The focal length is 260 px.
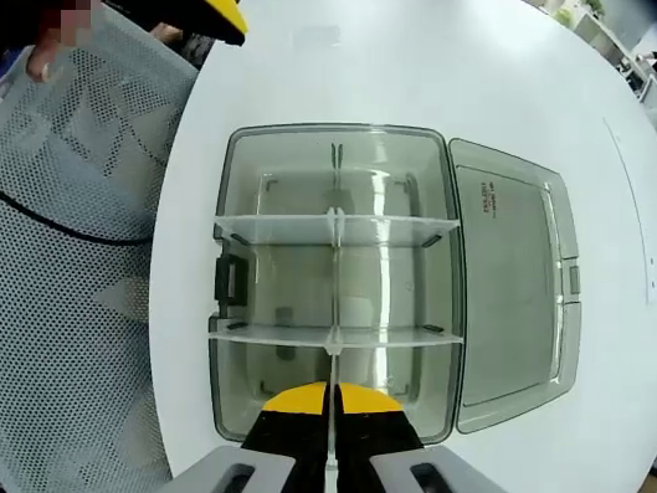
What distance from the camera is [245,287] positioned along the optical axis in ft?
0.452

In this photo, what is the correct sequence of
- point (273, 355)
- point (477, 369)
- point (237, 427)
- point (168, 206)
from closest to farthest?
point (237, 427) < point (477, 369) < point (273, 355) < point (168, 206)

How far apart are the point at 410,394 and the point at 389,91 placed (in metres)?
0.227

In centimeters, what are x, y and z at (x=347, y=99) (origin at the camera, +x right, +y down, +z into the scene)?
(1.5, -11.8, 18.7)

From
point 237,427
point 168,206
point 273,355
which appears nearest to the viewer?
point 237,427

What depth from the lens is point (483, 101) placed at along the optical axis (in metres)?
0.188

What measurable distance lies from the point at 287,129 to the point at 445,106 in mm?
145

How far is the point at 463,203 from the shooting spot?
0.446 ft

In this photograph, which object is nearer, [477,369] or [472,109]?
[477,369]

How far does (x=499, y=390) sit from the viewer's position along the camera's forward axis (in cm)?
11.4

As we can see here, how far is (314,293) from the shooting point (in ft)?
0.506

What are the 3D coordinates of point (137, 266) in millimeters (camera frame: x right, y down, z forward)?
(-158, 13, 174)

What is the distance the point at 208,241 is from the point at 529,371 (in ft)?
0.770

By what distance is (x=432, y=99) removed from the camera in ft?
0.613

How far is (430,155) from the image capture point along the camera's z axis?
13.6 cm

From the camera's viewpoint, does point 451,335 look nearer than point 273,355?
Yes

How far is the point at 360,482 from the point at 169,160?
0.234 m

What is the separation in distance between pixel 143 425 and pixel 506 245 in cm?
30.5

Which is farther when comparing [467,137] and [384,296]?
[467,137]

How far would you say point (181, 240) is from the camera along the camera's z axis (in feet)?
0.542

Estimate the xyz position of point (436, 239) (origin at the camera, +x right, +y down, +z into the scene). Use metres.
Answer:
(0.059, -0.005, 0.135)

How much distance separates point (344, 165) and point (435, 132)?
0.062 meters

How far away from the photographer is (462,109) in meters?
0.185
